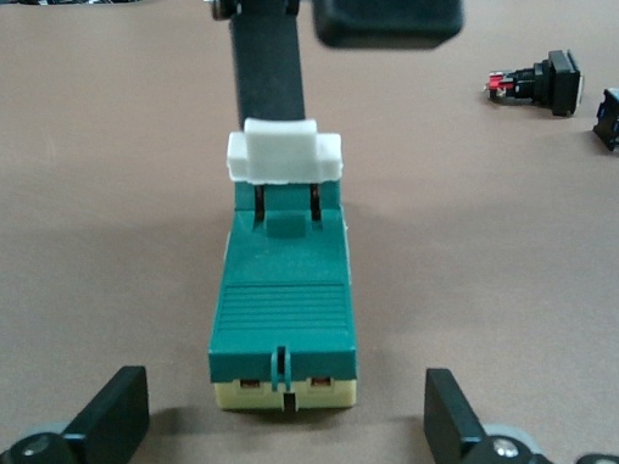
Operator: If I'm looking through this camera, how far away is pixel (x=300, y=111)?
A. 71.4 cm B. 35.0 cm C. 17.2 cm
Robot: C.
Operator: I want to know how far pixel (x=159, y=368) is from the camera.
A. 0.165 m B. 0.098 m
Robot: A.
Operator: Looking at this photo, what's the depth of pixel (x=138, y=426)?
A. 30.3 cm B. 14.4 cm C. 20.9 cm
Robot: B.
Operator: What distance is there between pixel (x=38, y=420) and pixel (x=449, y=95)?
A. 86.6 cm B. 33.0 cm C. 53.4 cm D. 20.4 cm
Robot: B.
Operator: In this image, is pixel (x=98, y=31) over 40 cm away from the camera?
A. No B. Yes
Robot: B.
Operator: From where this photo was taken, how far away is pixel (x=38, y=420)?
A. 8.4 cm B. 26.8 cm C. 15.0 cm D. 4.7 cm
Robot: C.
